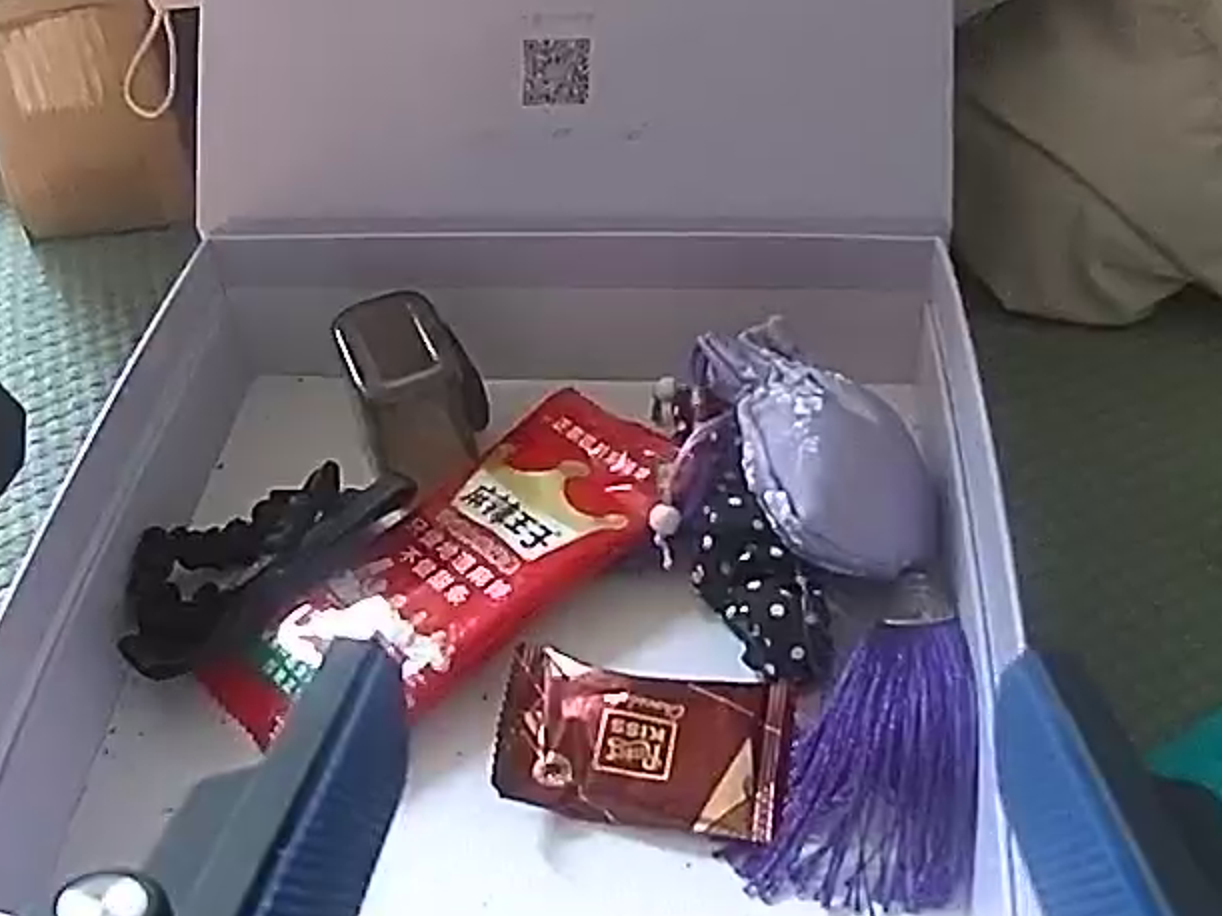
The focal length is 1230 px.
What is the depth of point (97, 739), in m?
0.272
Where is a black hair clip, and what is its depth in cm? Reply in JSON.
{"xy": [201, 583], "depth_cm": 30.1}
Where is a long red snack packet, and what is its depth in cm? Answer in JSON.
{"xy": [567, 493], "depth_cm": 32.4}
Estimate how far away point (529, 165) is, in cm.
34.7
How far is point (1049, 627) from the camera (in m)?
0.310
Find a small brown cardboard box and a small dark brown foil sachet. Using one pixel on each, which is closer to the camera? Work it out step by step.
Small brown cardboard box: at (45, 51), depth ≈ 39.2 cm
Small dark brown foil sachet: at (601, 747), depth ≈ 26.9 cm
Depths: 26.9 < 39.2
Closer to the camera: small dark brown foil sachet
